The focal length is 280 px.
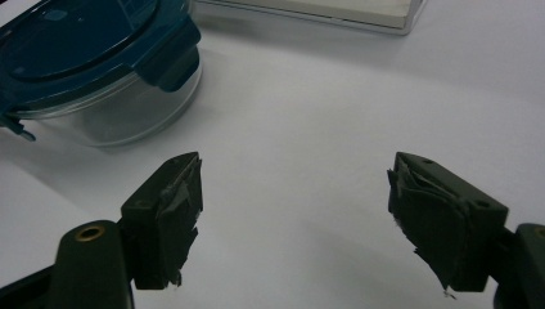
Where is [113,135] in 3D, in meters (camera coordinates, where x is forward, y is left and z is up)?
(0.217, 0.124, 0.014)

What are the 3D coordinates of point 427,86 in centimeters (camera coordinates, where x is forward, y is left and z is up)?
(18.9, -10.6, 4.6)

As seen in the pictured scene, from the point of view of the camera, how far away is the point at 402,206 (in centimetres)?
8.9

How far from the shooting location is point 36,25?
0.19 meters

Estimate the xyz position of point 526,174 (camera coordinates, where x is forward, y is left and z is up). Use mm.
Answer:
(147, -135, -11)

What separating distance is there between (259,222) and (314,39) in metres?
0.16

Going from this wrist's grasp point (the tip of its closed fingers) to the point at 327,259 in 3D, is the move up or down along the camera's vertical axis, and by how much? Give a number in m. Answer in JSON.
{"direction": "down", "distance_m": 0.048}

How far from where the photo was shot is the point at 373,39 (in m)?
0.22

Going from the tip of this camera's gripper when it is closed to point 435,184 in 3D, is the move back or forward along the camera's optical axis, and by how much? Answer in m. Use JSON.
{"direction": "back", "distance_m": 0.036}

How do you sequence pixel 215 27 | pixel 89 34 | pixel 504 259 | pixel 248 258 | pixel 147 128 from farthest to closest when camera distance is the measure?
1. pixel 215 27
2. pixel 147 128
3. pixel 89 34
4. pixel 248 258
5. pixel 504 259

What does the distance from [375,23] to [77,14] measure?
0.22m

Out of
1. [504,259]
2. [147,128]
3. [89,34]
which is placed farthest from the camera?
[147,128]

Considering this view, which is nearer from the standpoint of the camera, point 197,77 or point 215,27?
point 197,77

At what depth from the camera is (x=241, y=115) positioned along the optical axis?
207 millimetres

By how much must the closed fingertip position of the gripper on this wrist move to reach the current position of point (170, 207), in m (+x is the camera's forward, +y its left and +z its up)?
(-0.041, 0.035, -0.007)

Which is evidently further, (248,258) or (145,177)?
(145,177)

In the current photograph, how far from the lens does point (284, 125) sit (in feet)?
0.64

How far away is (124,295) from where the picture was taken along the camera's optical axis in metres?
0.05

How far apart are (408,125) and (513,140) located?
0.06 metres

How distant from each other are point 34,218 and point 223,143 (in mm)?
138

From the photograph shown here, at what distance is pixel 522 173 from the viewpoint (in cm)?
14.8

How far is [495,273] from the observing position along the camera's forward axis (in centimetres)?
6.6

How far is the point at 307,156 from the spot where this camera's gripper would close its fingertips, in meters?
0.07

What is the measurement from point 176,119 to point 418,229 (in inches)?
7.27

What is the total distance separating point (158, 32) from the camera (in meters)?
0.16

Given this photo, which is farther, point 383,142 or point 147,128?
point 147,128

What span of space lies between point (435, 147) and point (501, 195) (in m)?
0.04
